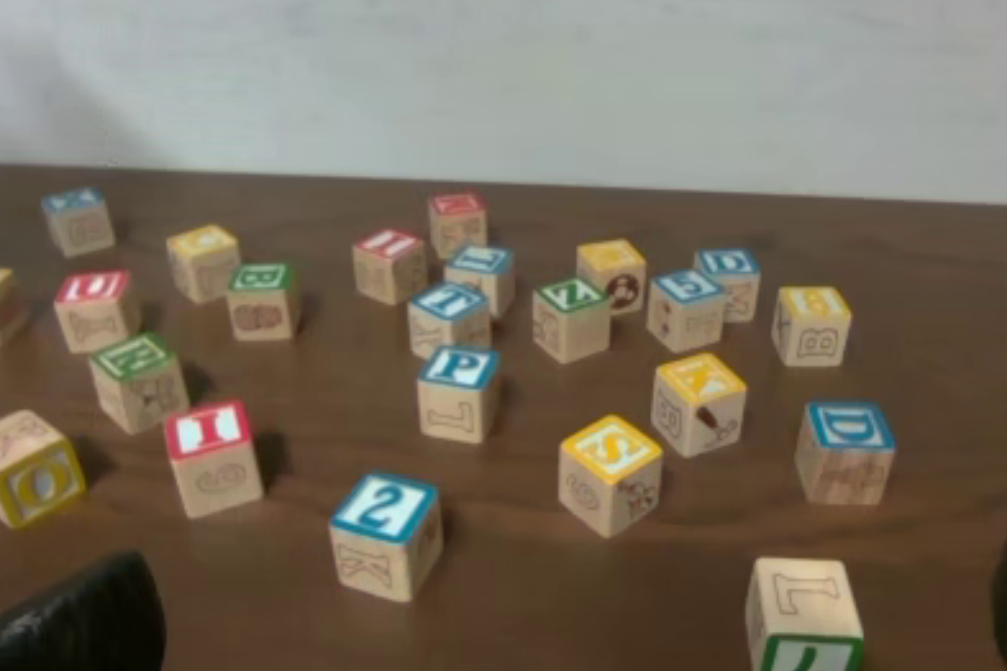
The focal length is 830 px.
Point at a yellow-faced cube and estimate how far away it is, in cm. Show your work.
Location: (698, 400)
Opposite edges: (698, 354), (698, 454)
Size in the image = 454 − 354 = 100 px
True size ≈ 4.3 cm
Depth = focal length × true size / size in the image = 830 × 4.3 / 100 = 35.7 cm
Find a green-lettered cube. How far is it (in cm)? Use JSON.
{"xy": [800, 603], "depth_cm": 25.5}
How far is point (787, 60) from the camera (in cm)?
55.6
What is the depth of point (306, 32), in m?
0.565
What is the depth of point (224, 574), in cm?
30.2
